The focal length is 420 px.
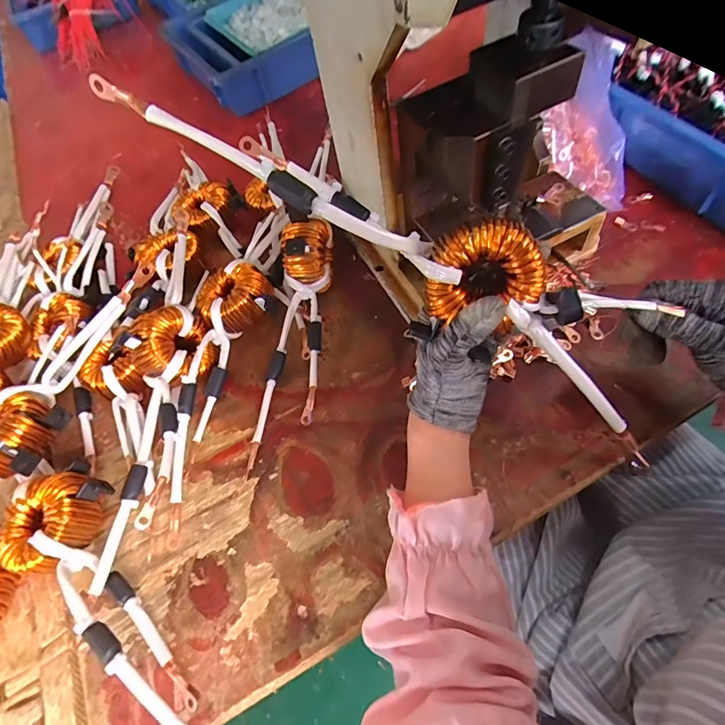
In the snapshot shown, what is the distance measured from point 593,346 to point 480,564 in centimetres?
23.1

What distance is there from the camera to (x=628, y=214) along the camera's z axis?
457 mm

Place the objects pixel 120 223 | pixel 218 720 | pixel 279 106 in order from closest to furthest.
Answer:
pixel 218 720 → pixel 120 223 → pixel 279 106

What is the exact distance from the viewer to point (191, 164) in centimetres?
63.8

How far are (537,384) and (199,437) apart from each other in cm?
33.3

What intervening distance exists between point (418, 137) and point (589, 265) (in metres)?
0.242

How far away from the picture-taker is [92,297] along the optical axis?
0.469 meters

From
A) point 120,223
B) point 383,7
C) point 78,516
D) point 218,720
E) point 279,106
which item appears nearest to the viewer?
point 383,7

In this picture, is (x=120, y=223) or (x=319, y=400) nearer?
(x=319, y=400)

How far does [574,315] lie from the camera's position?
27.5cm

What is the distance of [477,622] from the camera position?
0.859 ft

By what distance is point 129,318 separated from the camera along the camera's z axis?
1.355 ft

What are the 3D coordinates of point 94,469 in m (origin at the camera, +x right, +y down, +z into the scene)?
(-0.263, 0.105, 0.410)

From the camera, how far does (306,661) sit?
31.3 cm

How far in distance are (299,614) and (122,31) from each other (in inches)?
49.68

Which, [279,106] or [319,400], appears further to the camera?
[279,106]

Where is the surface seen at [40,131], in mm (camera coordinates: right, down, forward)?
(-613, -440, 795)

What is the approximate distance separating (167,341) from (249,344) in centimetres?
8.8

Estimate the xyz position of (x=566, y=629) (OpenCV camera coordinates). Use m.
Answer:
(0.176, 0.231, 0.360)

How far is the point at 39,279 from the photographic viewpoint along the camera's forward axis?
1.647ft

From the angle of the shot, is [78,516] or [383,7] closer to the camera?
[383,7]

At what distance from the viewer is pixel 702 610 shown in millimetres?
323

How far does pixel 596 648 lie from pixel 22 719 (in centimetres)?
45.4
